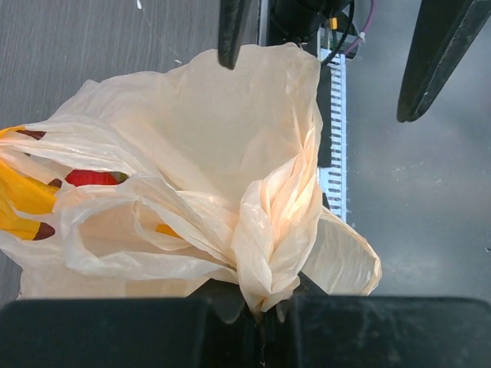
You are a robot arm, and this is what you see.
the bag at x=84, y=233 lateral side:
left
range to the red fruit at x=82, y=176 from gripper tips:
0.073 m
